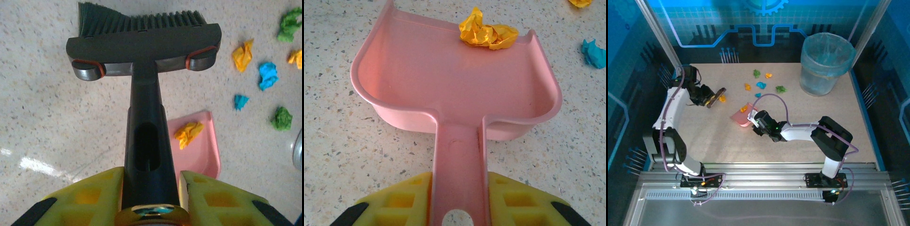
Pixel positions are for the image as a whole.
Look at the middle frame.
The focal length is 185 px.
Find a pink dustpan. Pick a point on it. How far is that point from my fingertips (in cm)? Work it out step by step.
Where the fingertips would meet: at (458, 183), depth ≈ 9.3 cm
Pink dustpan: at (445, 80), depth ≈ 15.5 cm
Ahead = object depth - fingertip depth = 15.5 - 9.3 = 6.2 cm
Right of the fingertips ≈ -1.0 cm
Down from the fingertips ≈ -6.4 cm
Distance = √(ahead² + right² + down²) = √(6.2² + (-1.0)² + (-6.4)²) = 9.0 cm
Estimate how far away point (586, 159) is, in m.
0.17
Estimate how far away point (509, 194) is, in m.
0.07
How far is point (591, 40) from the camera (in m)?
0.22
